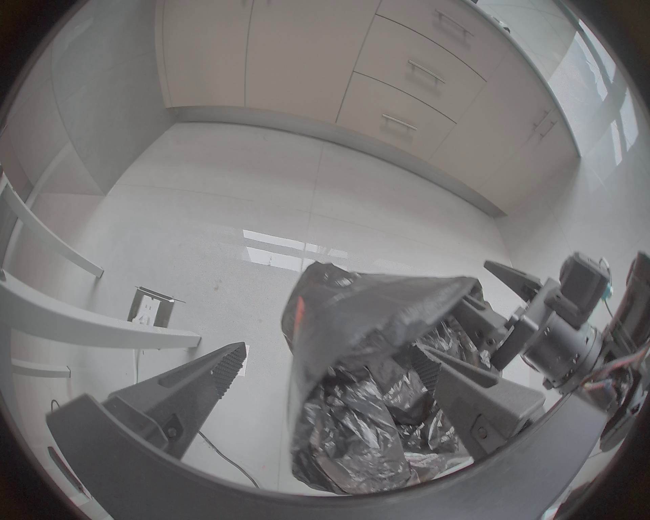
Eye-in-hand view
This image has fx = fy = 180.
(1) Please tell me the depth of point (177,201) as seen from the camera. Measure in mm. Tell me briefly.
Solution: Estimated at 413 millimeters.
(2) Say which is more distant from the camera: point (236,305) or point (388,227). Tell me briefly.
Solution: Point (388,227) is farther.
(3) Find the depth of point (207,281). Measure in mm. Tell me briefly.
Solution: The camera is 356 millimeters from point (207,281).
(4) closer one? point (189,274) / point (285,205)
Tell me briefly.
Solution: Point (189,274) is closest.
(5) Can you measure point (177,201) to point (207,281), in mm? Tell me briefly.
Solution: 286 millimeters
